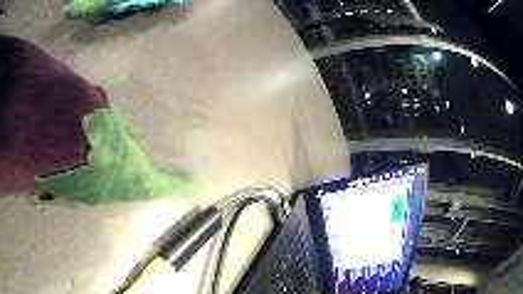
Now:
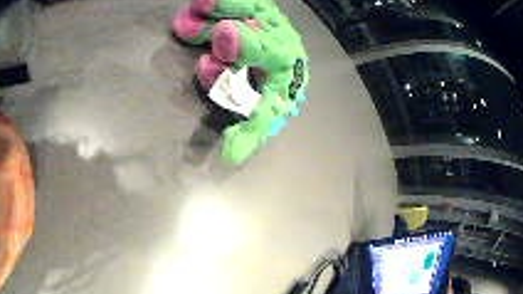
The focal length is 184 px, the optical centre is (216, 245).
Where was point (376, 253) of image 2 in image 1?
[328, 201]
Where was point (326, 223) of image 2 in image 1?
[248, 145]
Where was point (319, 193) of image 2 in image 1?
[231, 104]
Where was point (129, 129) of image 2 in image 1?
out of view
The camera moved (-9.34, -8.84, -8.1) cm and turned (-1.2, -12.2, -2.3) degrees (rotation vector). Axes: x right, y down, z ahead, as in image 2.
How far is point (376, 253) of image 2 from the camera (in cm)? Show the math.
In image 1: (328, 201)
Lens distortion: too large to triangulate
Estimated depth ≈ 31.2 cm
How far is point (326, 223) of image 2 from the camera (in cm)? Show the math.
In image 1: (248, 145)
Lens distortion: too large to triangulate
Estimated depth ≈ 27.2 cm
